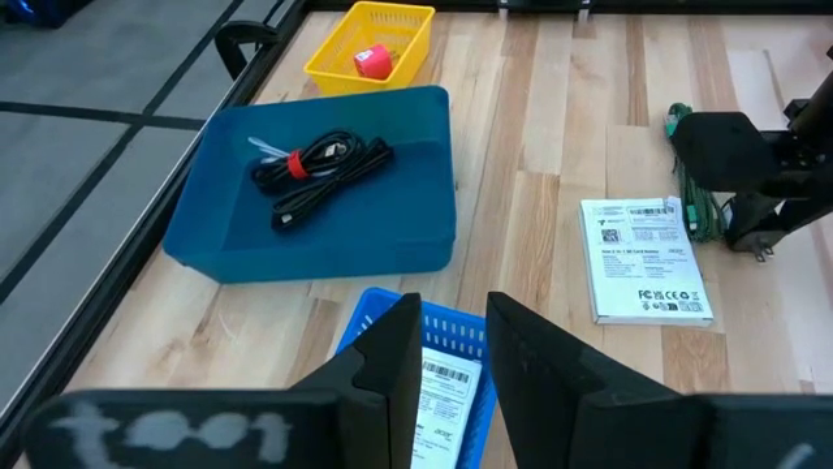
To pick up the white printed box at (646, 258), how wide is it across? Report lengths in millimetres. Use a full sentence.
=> The width of the white printed box at (646, 258) is 88 mm.
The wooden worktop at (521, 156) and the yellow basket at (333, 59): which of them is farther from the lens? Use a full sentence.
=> Comparing the wooden worktop at (521, 156) with the yellow basket at (333, 59), the object at greater depth is the yellow basket.
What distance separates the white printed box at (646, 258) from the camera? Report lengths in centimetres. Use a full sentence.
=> The range from the camera to the white printed box at (646, 258) is 35.4 cm.
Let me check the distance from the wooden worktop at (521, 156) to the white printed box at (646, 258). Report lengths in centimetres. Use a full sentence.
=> From the wooden worktop at (521, 156) to the white printed box at (646, 258) it is 16.7 cm.
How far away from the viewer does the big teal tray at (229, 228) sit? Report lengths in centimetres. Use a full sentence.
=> The z-distance from the camera to the big teal tray at (229, 228) is 44.7 cm.
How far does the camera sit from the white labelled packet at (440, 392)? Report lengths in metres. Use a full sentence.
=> The white labelled packet at (440, 392) has a depth from the camera of 0.290 m.
